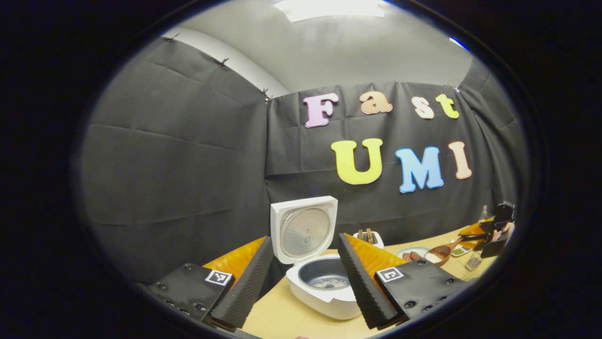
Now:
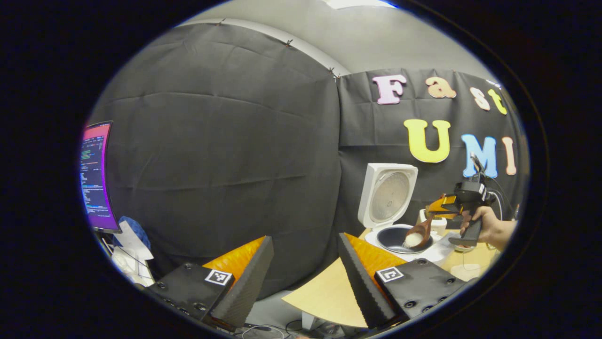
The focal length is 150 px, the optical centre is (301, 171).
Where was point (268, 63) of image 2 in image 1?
[193, 88]
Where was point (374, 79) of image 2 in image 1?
[305, 100]
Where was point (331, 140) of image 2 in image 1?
[256, 169]
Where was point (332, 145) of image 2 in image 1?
[258, 175]
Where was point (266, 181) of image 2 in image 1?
[186, 218]
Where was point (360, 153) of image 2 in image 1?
[285, 181]
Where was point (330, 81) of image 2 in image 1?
[261, 104]
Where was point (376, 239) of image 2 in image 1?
[297, 276]
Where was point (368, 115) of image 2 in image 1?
[295, 140]
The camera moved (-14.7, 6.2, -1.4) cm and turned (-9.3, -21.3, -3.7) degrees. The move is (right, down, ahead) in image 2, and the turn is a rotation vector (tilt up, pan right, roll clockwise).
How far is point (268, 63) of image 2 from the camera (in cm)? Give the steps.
In image 1: (193, 88)
Lens distortion: too large to triangulate
Estimated depth ≈ 63.2 cm
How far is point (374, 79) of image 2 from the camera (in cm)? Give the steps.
In image 1: (305, 100)
Lens distortion: too large to triangulate
Estimated depth ≈ 93.9 cm
